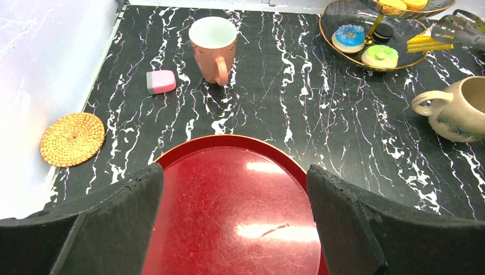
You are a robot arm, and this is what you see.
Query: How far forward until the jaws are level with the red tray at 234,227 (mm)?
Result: ~51 mm
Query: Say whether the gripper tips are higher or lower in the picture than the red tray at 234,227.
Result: higher
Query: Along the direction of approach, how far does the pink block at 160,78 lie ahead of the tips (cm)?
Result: ~31.0 cm
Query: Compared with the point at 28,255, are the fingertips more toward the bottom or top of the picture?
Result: top
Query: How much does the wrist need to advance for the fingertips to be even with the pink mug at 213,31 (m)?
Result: ~0.335 m
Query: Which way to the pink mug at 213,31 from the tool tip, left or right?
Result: left
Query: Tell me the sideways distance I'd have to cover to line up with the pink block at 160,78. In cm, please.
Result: left by 14.5 cm
